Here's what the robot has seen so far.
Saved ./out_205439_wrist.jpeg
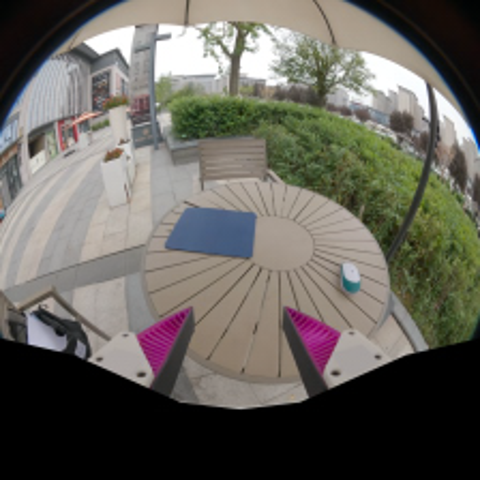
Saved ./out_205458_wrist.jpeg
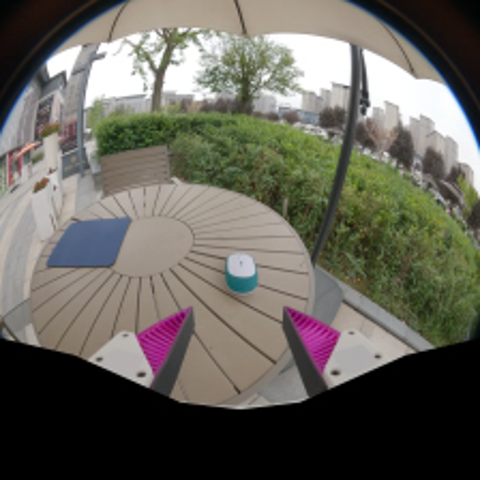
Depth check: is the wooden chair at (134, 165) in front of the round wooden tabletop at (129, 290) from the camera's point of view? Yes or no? no
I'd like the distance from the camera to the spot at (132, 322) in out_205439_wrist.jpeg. around 101 cm
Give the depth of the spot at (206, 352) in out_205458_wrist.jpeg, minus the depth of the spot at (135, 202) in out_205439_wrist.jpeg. -181 cm
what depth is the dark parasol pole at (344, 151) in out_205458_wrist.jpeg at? around 65 cm
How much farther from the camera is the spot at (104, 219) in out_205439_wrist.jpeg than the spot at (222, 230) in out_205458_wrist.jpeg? 129 cm
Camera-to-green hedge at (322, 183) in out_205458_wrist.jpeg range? around 145 cm
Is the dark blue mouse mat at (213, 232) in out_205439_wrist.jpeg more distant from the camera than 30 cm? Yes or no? yes
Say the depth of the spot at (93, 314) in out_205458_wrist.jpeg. around 24 cm
